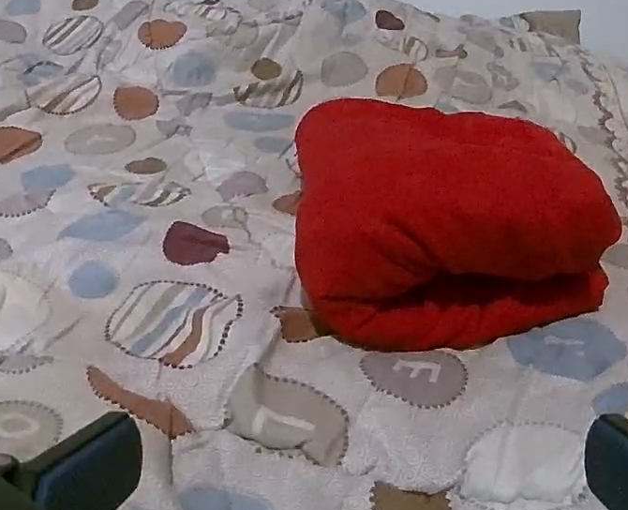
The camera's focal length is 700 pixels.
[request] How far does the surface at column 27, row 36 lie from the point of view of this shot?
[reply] 32.0 inches
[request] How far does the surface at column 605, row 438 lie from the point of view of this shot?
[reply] 4.7 inches
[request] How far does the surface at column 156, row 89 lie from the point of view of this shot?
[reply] 29.6 inches
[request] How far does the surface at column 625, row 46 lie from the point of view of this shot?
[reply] 64.3 inches
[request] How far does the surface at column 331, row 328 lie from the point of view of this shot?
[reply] 15.5 inches
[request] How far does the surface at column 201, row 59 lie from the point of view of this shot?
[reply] 30.7 inches
